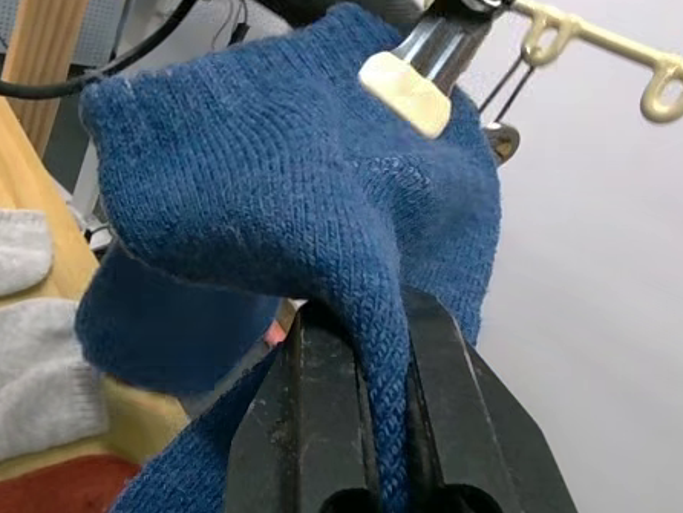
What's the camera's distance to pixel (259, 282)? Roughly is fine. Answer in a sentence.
The z-distance from the camera to pixel (259, 282) is 3in.
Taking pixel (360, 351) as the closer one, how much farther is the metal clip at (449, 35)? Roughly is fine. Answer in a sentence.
Along the viewing axis, the metal clip at (449, 35) lies beyond pixel (360, 351) by 3in.
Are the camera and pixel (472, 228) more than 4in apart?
yes
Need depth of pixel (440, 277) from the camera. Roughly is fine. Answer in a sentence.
The estimated depth of pixel (440, 277) from the camera is 5in.
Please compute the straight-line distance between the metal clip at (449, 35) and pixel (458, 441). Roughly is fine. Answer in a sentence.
A string stretched from the metal clip at (449, 35) to pixel (458, 441) would measure 4in.
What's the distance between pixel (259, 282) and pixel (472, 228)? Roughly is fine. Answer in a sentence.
The straight-line distance between pixel (259, 282) and pixel (472, 228) is 2in.
